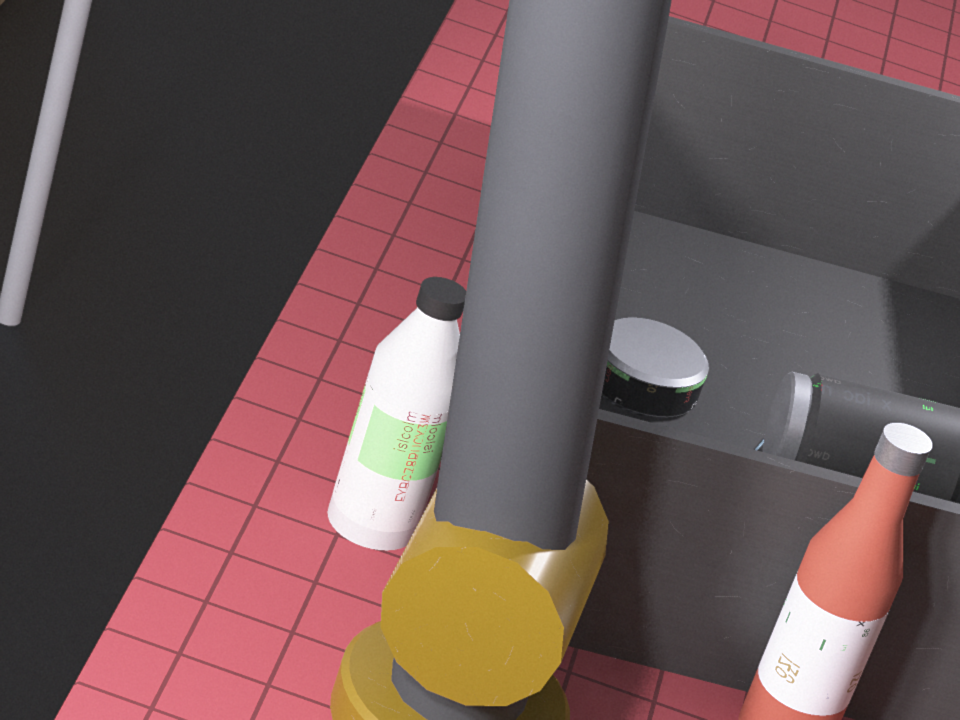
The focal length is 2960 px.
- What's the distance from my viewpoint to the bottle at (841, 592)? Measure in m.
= 1.77
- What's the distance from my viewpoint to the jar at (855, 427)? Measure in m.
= 2.04
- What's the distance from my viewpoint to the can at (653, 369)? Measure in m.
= 2.11
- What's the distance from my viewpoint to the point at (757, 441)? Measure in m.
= 2.14
